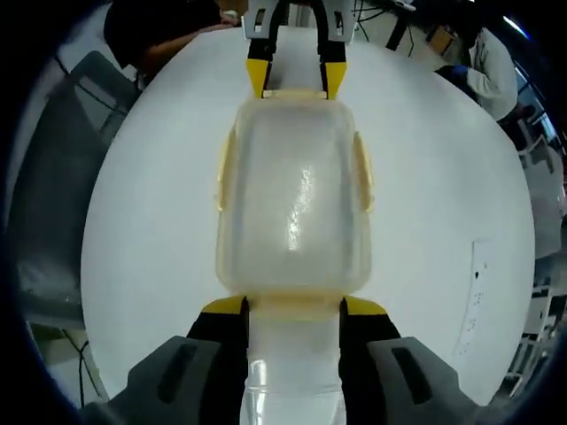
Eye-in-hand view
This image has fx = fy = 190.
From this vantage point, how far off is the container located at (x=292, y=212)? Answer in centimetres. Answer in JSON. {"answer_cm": 13.8}
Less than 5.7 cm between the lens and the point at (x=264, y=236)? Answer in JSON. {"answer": false}
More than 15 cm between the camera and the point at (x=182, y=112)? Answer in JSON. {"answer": true}
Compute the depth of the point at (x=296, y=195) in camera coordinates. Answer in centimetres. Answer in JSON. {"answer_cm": 14.2}
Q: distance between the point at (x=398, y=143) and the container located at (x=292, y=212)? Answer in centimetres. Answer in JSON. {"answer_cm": 17.0}
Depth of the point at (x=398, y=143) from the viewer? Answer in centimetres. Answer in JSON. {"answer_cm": 19.5}
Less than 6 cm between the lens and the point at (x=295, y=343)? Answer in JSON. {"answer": false}
